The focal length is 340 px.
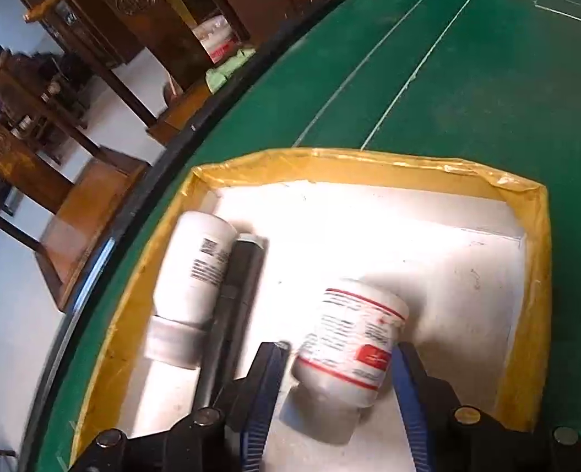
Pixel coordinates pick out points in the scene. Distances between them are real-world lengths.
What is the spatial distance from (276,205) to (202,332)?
0.254 ft

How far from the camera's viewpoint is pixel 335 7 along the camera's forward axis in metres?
0.30

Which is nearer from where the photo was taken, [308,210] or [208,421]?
[208,421]

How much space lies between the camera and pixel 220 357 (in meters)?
0.16

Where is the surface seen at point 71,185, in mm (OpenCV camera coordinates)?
(-723, -175, 934)

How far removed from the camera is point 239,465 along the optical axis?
65 millimetres

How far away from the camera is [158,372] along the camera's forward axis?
169 millimetres

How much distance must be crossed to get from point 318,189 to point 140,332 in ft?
0.41

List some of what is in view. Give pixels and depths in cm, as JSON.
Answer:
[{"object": "red-labelled white bottle", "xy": [352, 338], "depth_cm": 10.3}, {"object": "thick black marker", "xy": [237, 299], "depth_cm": 16.6}]

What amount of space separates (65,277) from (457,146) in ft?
2.92

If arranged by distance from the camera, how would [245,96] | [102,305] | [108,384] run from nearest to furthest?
[108,384]
[102,305]
[245,96]

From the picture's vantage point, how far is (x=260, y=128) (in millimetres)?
241

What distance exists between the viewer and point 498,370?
11.1 cm

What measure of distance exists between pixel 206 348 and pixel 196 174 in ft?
0.33

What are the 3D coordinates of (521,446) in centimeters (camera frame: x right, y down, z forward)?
(5.3, 4.9, 5.4)

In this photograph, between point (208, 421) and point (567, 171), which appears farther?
point (567, 171)

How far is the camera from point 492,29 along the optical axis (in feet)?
0.68

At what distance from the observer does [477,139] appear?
0.17 meters
